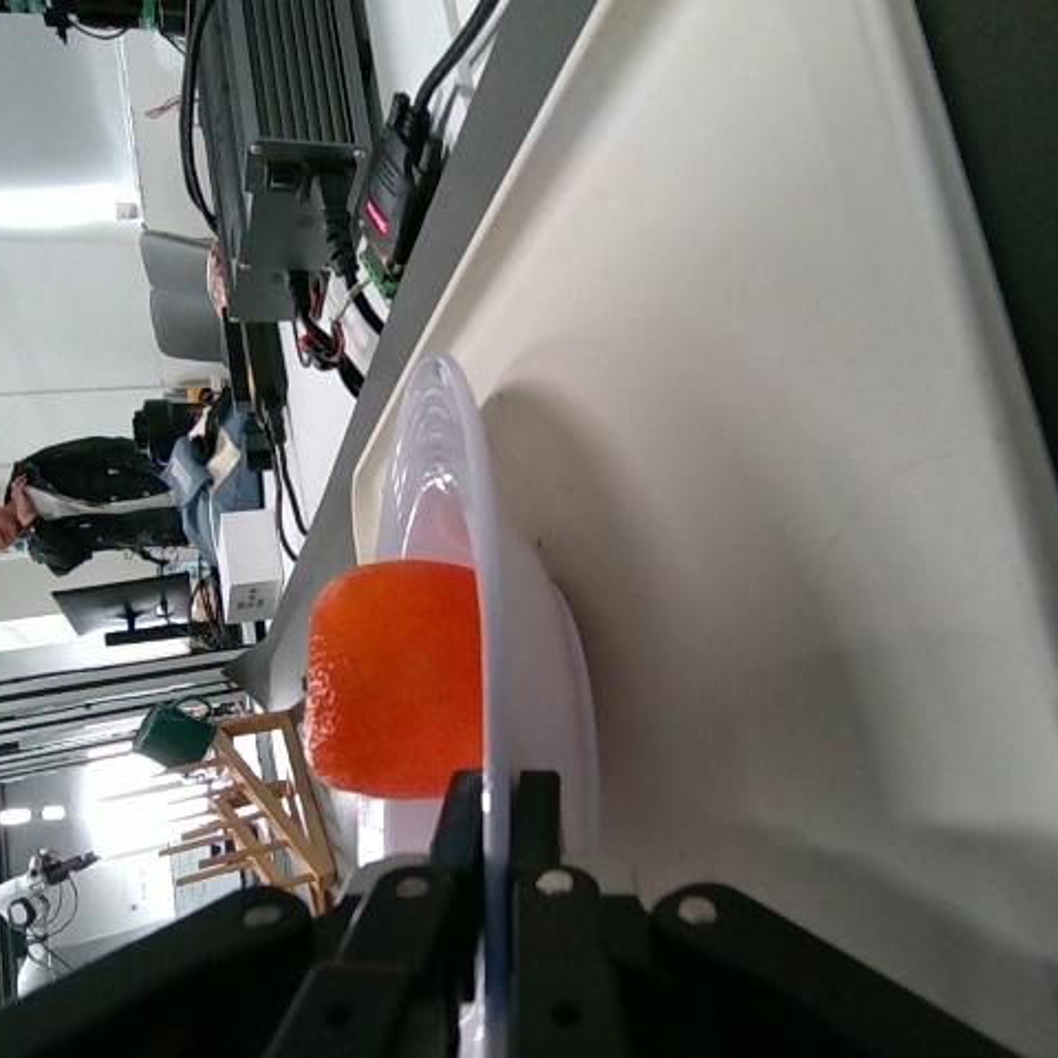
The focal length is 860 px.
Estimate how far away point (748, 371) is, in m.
0.145
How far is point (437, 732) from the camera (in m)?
0.215
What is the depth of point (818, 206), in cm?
12.6
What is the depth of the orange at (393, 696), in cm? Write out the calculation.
Real size ~ 6.1 cm
Edges: (393, 563), (393, 796)
Size in pixels = 796 - 563 = 233 px
Distance = focal length * real size / size in pixels = 860 * 6.1 / 233 = 22.5 cm
